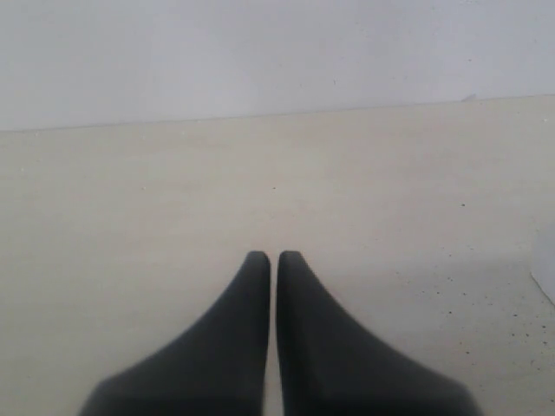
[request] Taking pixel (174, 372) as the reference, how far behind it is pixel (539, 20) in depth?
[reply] 58 cm
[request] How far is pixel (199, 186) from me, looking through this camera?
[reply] 51 cm
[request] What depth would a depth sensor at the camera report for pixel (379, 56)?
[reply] 65 cm
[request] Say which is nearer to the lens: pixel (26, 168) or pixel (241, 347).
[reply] Pixel (241, 347)
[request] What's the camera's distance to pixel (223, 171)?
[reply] 54 cm
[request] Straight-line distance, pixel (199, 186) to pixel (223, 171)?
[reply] 4 cm
